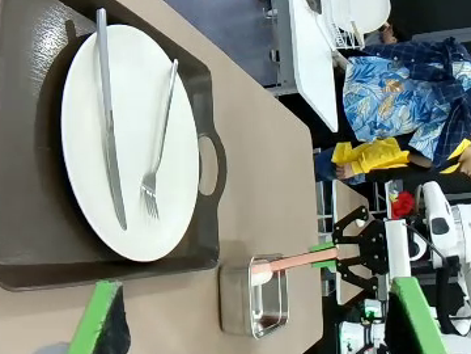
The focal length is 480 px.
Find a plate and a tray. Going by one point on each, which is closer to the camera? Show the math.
Plate: at (140, 66), depth ≈ 52.5 cm
Tray: at (38, 243), depth ≈ 37.4 cm
Depths: 37.4 < 52.5
Closer to the camera: tray
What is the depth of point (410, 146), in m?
2.029
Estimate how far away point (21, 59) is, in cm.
37.4
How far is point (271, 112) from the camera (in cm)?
102.2
